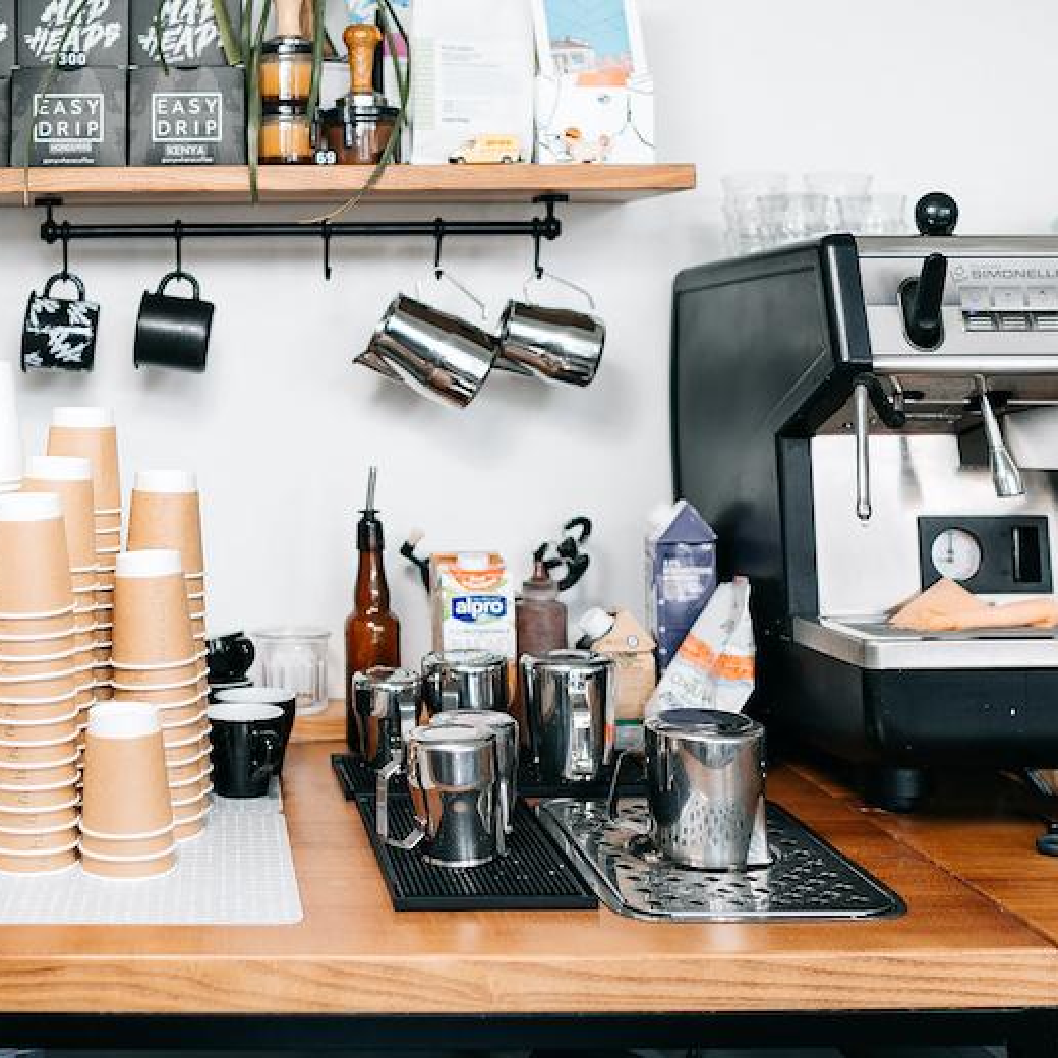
Q1. How far away from the viewer does the orange cloth located at (971, 611) sit? I need it in metres.
A1. 2.03 meters

Q2. Distance, the orange cloth located at (971, 611) to the black rubber bar mat located at (525, 782)? I need it in metres.
A2. 0.42 meters

Q3. I'd like the distance from the camera to the black rubber bar mat located at (525, 782). I need it in metres.
A3. 2.14 meters

Q4. From where this photo was taken, how far away is the brown glass bottle located at (369, 613)? I need it in metres.
A4. 2.32 meters

Q5. Depth to the perforated drip tray located at (715, 892), please. I need it in metres.
A5. 1.81 meters

Q6. If you measured from the camera, would the surface at (318, 285) or the surface at (934, 310) be closer?
A6. the surface at (934, 310)

Q7. Camera-to-surface at (914, 33) range? I need it in metres.
A7. 2.46 meters

Q8. Give me the direct distance from the cardboard box located at (678, 576) to the brown glass bottle located at (369, 613). I need it in metres.
A8. 0.30 meters

